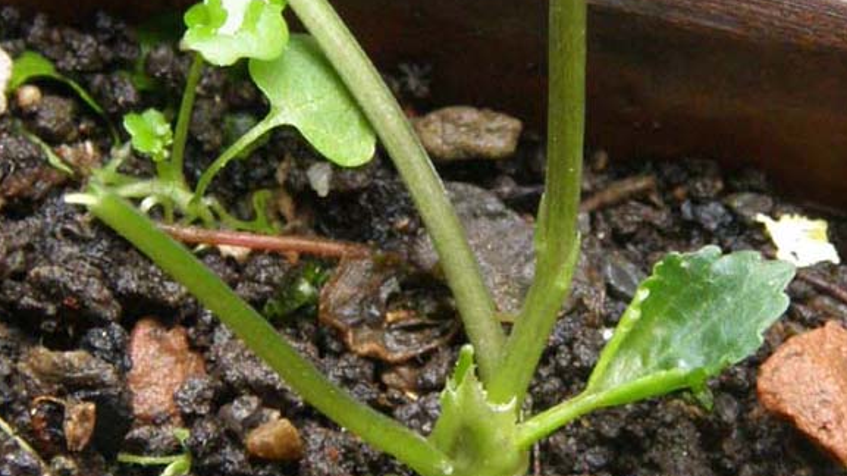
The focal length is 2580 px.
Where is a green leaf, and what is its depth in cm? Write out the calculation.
Pixel: (689, 325)
Endpoints: (577, 400), (787, 263)
Size in pixels = √((787 - 577)² + (400 - 263)²) = 251 px
Real size ≈ 2.2 cm
Distance from the camera = focal length · real size / size in pixels = 2580 · 2.2 / 251 = 22.6 cm
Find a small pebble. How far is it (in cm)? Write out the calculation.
Pixel: (469, 134)
Endpoints: (416, 131), (520, 134)
Size in pixels = √((520 - 416)² + (134 - 131)²) = 104 px
Real size ≈ 1.0 cm
Distance from the camera = focal length · real size / size in pixels = 2580 · 1.0 / 104 = 24.8 cm
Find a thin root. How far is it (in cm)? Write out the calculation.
Pixel: (267, 243)
Endpoints: (162, 229), (376, 253)
Size in pixels = √((376 - 162)² + (253 - 229)²) = 215 px
Real size ≈ 2.0 cm
Distance from the camera = focal length · real size / size in pixels = 2580 · 2.0 / 215 = 24.0 cm
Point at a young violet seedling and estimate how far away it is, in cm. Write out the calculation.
Pixel: (272, 71)
Endpoints: (135, 199), (309, 37)
Size in pixels = √((309 - 135)² + (199 - 37)²) = 238 px
Real size ≈ 2.1 cm
Distance from the camera = focal length · real size / size in pixels = 2580 · 2.1 / 238 = 22.8 cm
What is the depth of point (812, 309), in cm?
24.5
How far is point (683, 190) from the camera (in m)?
0.250
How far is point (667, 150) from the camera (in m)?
0.250
